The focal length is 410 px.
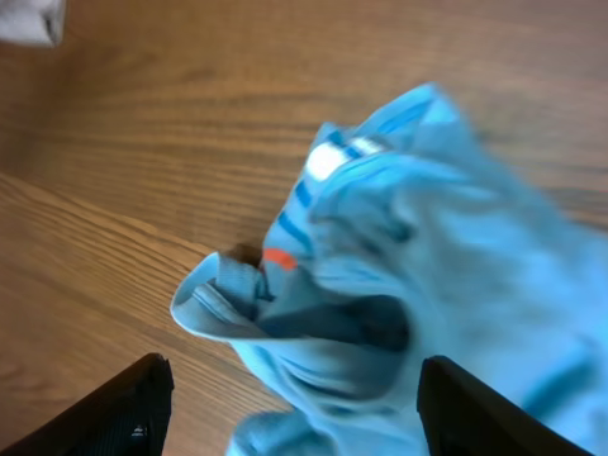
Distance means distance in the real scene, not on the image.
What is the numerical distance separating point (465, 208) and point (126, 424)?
16.5 cm

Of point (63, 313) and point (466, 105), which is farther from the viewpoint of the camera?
point (63, 313)

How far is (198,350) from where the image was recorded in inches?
11.71

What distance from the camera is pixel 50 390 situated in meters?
0.348

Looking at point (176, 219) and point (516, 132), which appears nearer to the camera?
point (516, 132)

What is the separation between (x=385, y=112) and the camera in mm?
225

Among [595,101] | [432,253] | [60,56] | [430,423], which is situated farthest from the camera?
[60,56]

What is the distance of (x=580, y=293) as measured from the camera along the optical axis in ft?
0.623

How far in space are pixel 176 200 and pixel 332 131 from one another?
0.134 meters

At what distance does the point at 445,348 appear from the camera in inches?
7.17

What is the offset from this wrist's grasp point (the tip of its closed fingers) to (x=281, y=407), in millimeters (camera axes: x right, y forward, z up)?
(-13, 185, -88)

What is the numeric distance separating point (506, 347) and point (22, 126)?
38.4cm

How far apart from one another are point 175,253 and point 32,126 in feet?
0.558

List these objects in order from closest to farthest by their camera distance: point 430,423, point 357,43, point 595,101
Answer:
1. point 430,423
2. point 595,101
3. point 357,43

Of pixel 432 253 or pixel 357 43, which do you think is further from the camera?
pixel 357 43

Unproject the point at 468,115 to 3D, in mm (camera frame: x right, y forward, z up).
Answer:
(91, 229, 62)

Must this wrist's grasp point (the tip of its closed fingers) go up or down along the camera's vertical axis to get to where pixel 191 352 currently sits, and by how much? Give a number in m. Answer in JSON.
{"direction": "down", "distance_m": 0.057}

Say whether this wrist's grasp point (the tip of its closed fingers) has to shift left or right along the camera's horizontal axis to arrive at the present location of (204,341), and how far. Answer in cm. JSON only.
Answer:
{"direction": "left", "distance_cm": 6.9}

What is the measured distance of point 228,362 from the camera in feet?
0.952

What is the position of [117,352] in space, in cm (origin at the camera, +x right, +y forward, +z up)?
(-14.8, 32.1, -9.9)

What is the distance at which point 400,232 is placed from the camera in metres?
0.195

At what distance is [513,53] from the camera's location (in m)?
0.220

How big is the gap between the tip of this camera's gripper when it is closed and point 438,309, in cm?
10.9

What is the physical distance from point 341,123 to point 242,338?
14.1 cm

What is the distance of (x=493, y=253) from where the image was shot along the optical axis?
188 millimetres

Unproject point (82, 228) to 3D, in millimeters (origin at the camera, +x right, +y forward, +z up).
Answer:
(-176, 322, -1)

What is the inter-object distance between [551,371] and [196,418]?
0.236m
